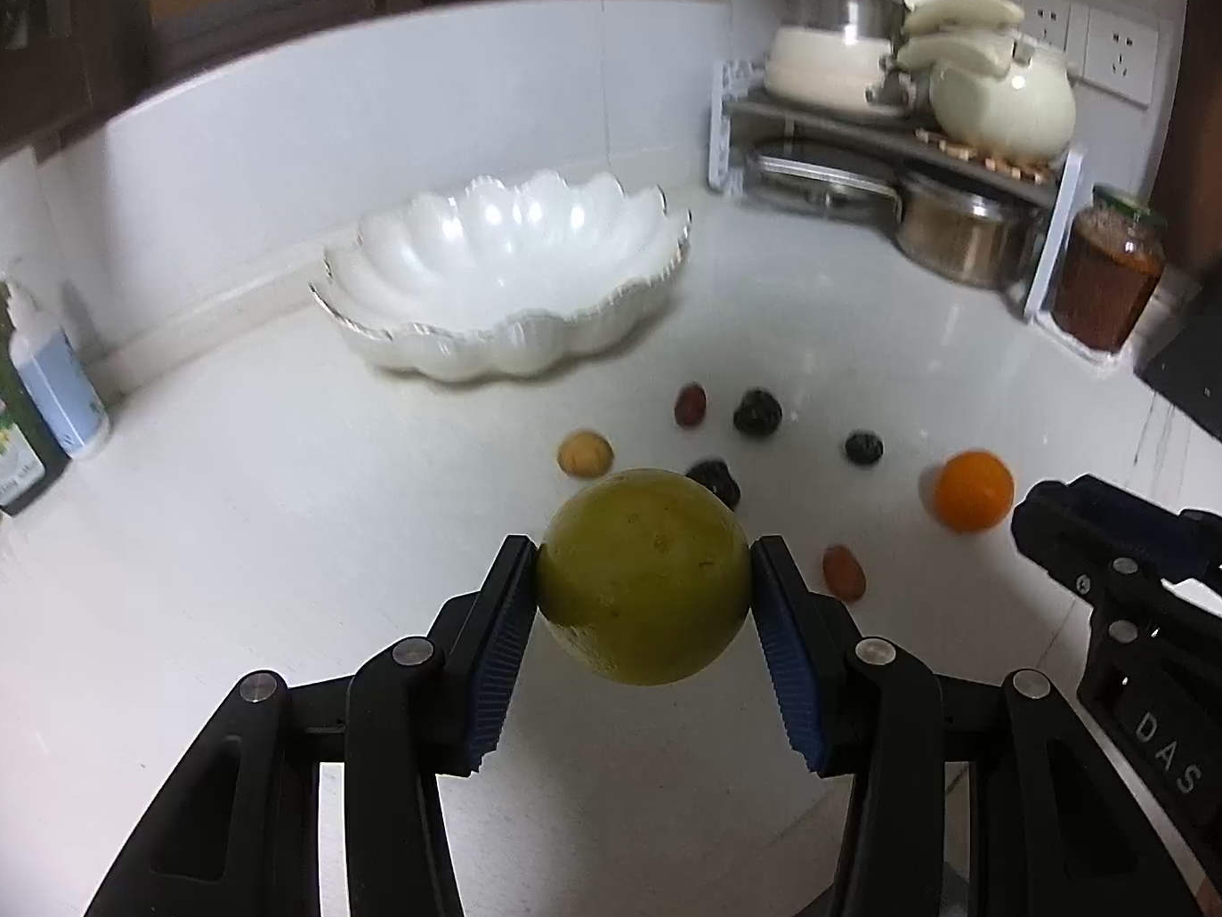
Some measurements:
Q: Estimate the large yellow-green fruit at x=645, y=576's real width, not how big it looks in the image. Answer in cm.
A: 4.4 centimeters.
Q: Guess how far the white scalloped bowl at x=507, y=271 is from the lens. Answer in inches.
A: 18.0 inches.
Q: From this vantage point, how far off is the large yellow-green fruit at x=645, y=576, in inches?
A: 3.7 inches.
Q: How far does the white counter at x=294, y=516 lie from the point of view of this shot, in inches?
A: 10.3 inches.
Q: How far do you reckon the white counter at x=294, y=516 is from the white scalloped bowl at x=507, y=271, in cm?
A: 27.7 centimeters.
